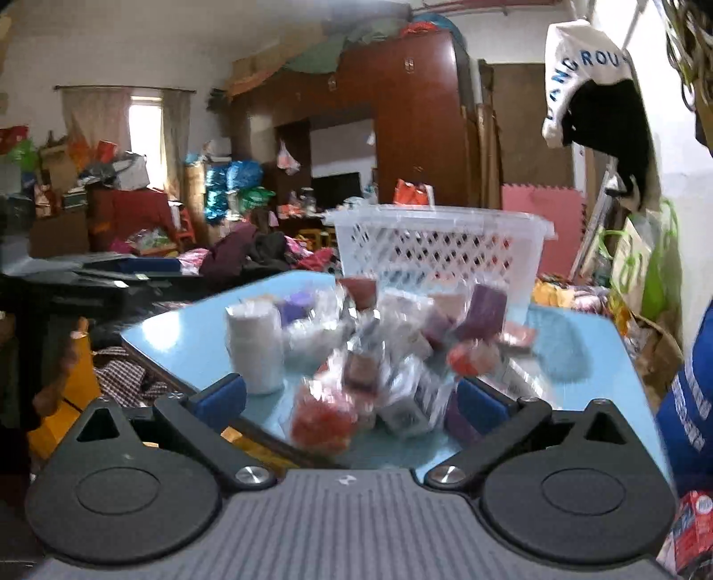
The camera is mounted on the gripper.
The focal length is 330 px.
Question: How far off is the spot at pixel <582, 70> from whoever took this picture, in m?
Answer: 0.83

Question: What's the camera depth reading for the spot at pixel <195, 193>, in m?
Answer: 3.43

Question: Estimate the camera's range to the spot at pixel <345, 63>. Use m.
Answer: 2.49

Question: Kindly provide the distance between the spot at pixel <195, 193> and the spot at pixel <345, 63>. Use m.
Answer: 2.20

Question: If I'm looking through this camera, how far away is the spot at pixel <528, 150>, in m?
Answer: 2.39

